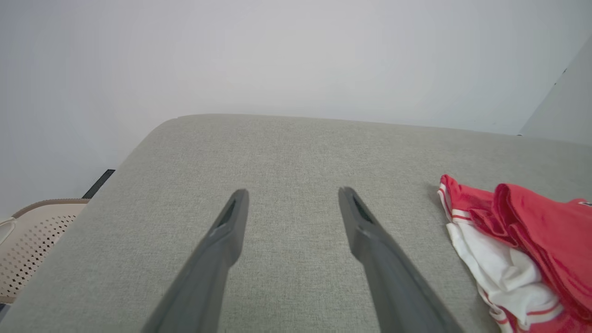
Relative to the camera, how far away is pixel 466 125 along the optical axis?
679mm

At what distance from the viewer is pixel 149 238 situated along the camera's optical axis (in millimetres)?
251

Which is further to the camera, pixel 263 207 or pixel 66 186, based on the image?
pixel 66 186

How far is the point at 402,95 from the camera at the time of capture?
2.031ft

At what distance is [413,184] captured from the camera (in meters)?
0.317

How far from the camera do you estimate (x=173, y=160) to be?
1.191 ft

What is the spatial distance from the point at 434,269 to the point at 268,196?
8.07 inches

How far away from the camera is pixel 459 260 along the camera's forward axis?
237 millimetres

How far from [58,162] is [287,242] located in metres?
0.920

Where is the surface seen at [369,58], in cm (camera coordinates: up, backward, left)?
(25.9, -56.0, -19.2)

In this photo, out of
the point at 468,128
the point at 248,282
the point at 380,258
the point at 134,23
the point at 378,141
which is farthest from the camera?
the point at 468,128

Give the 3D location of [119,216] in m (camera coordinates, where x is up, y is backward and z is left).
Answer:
(-0.069, -0.276, 0.217)

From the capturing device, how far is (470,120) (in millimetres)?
669

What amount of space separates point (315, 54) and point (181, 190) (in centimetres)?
44.2

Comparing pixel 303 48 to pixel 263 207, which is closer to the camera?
pixel 263 207

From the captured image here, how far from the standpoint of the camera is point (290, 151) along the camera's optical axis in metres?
0.376

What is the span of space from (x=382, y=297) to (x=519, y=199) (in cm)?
26.6

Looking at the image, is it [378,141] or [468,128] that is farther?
[468,128]

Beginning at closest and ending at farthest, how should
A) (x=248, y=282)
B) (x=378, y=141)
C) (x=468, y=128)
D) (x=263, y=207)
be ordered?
(x=248, y=282), (x=263, y=207), (x=378, y=141), (x=468, y=128)

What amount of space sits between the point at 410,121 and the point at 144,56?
2.446ft

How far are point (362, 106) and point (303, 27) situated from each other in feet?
0.852

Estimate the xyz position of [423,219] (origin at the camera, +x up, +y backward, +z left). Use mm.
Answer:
(-72, -272, -160)

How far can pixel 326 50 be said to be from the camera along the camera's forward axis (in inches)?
21.58
